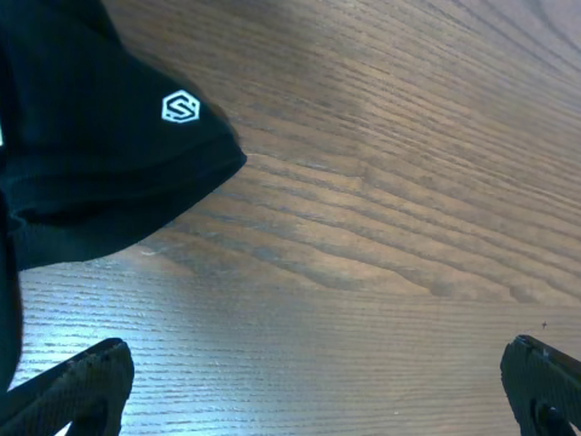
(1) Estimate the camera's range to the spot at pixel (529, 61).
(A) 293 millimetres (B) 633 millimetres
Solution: A
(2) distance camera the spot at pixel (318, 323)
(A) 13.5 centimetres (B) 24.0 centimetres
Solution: B
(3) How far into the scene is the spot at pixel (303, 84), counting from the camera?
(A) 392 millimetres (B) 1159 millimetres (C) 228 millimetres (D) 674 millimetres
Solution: C
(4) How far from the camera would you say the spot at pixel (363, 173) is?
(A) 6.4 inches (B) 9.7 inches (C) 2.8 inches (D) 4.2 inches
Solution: B
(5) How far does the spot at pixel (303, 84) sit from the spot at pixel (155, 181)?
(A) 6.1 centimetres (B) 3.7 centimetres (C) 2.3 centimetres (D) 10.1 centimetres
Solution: D
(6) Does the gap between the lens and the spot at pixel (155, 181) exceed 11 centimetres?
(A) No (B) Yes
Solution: B
